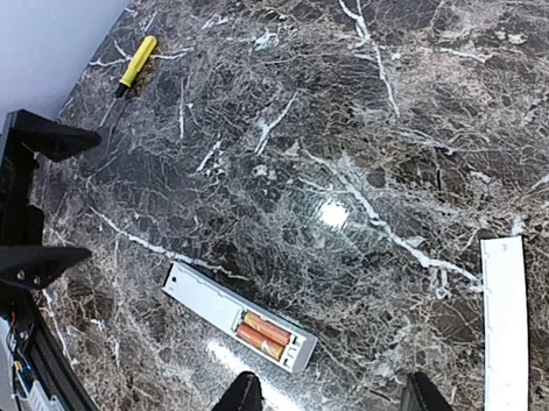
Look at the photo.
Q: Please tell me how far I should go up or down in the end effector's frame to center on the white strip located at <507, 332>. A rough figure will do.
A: 100 millimetres down
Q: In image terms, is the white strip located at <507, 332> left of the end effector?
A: no
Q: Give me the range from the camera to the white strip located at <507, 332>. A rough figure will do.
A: 236 millimetres
